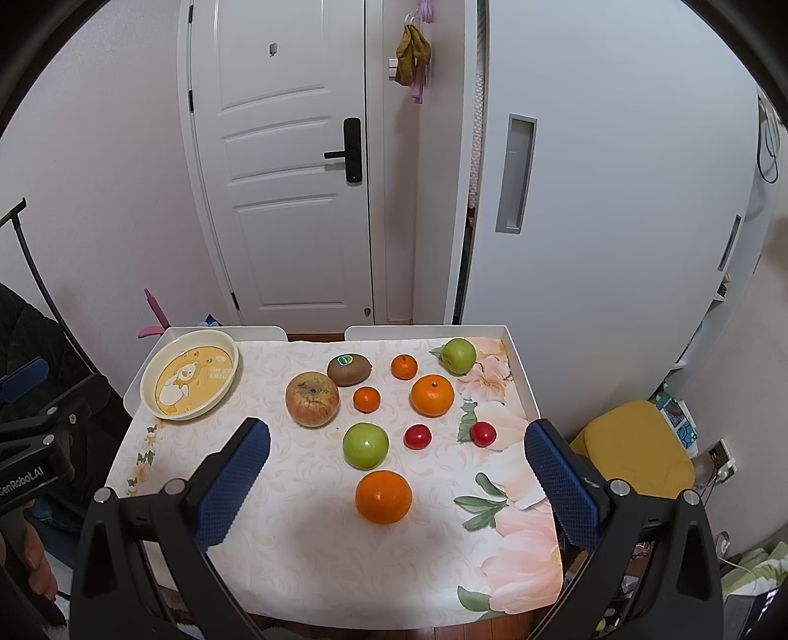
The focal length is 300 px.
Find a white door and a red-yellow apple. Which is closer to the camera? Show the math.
White door: at (291, 162), depth ~ 102.7 cm
Red-yellow apple: at (311, 398), depth ~ 35.4 cm
Comparison: 35.4 < 102.7
Answer: red-yellow apple
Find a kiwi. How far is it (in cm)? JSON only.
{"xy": [348, 369], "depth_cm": 42.3}
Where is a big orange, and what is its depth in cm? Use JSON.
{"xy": [383, 496], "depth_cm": 27.0}
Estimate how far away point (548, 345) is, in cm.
63.6
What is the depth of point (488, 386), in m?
0.43
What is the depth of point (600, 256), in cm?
48.1
